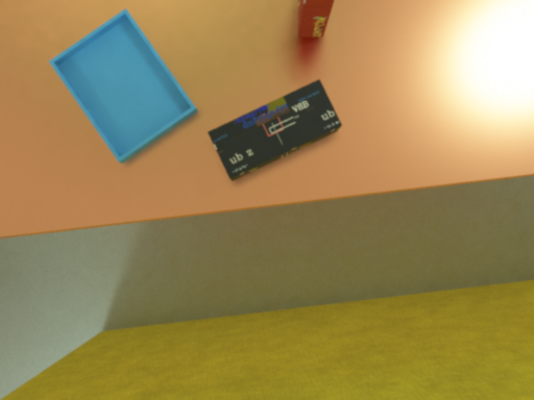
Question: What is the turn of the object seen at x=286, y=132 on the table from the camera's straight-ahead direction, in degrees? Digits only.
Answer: 66

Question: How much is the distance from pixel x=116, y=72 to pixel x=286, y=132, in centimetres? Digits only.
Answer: 27.8

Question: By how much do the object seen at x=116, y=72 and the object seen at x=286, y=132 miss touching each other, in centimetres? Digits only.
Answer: 4.5

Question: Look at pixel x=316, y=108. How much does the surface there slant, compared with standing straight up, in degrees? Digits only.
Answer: 90

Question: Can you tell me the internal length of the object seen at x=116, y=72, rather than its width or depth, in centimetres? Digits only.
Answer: 17.3

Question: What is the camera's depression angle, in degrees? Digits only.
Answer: 88

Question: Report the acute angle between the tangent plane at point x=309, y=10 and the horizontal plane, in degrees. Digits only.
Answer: 90

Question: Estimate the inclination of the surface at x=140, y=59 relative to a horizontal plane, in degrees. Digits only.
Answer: 0

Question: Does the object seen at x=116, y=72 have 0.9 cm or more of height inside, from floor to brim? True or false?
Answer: True.

